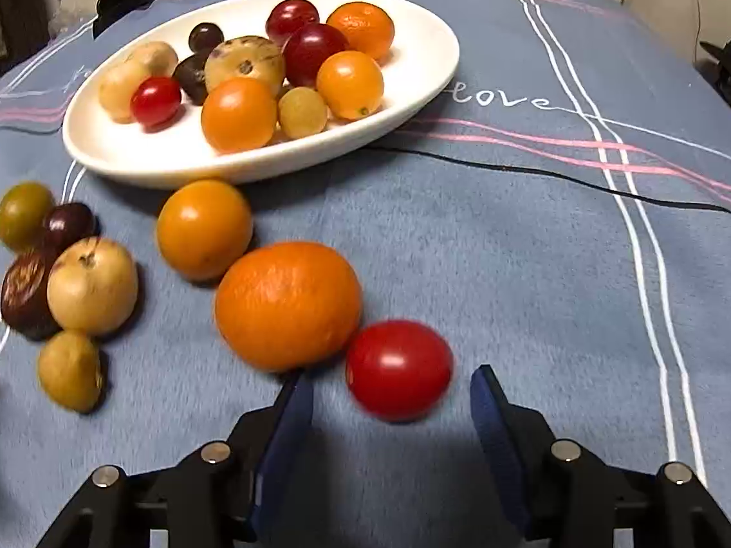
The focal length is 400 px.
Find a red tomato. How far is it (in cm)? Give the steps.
Pixel: (399, 369)
Endpoints: (345, 370), (453, 370)
Size in pixels = 453 - 345 = 108 px
Physical size ≈ 3.1 cm
Distance = focal length × physical size / size in pixels = 400 × 3.1 / 108 = 11.5 cm
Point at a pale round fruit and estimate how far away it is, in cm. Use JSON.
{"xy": [92, 285], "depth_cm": 11.2}
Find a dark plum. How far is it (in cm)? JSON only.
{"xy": [70, 226], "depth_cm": 13.7}
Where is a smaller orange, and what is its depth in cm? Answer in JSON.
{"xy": [203, 229], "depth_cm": 12.5}
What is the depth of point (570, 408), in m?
0.120
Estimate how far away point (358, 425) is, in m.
0.116
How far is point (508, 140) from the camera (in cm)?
19.6
